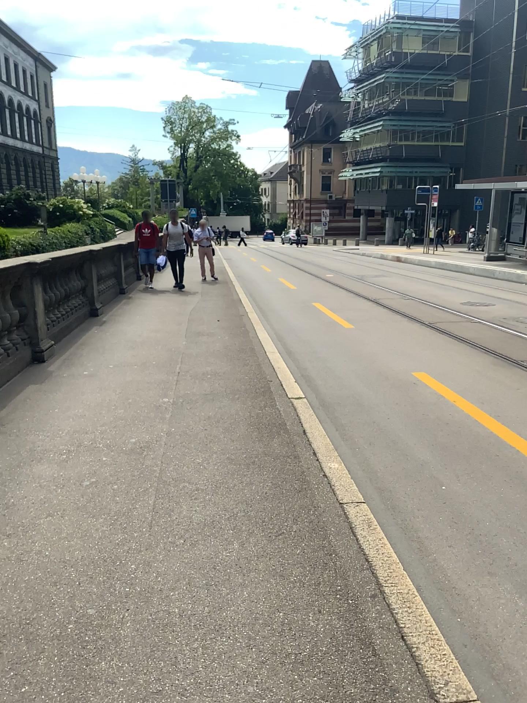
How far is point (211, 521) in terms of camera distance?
2836 mm

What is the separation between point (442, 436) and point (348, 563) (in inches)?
75.2

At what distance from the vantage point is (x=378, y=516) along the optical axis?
3.09 metres

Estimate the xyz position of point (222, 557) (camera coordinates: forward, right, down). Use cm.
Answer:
(254, -17, 93)

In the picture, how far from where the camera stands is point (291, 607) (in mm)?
2232

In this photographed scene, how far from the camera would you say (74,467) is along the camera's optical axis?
336 cm

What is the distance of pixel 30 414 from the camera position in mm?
4238

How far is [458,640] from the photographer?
2.22 metres

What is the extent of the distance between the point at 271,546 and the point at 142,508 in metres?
0.71

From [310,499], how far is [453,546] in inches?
28.9

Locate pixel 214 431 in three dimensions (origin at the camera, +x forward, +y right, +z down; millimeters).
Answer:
(3961, -327, 590)

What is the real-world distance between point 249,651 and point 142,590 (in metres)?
0.53

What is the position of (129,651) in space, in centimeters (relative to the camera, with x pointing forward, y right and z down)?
(199, -45, 104)

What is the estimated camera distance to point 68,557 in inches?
98.4

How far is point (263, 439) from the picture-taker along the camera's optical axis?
3.86 m

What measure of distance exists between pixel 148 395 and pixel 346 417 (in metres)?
1.57

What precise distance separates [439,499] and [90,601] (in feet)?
6.46

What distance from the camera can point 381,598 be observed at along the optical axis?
7.50 ft
